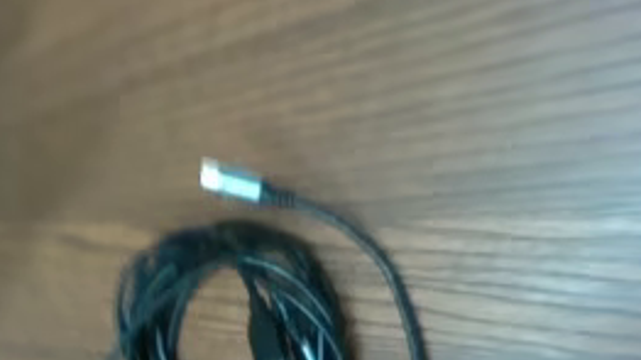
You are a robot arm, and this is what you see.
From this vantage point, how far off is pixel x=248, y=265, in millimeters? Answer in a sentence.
From the lens, pixel x=248, y=265 is about 375 mm away.
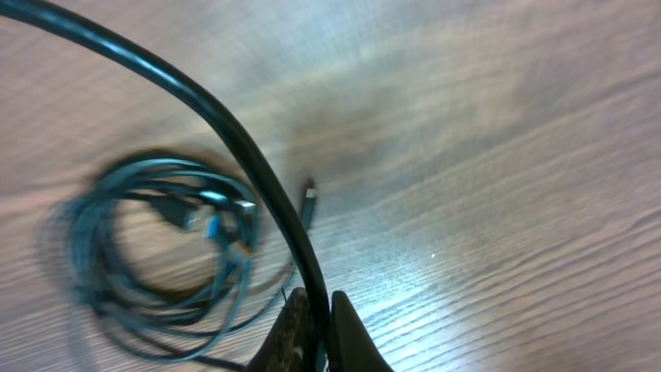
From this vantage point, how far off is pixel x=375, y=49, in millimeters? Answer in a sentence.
From the lens, pixel x=375, y=49 is about 193 mm away.
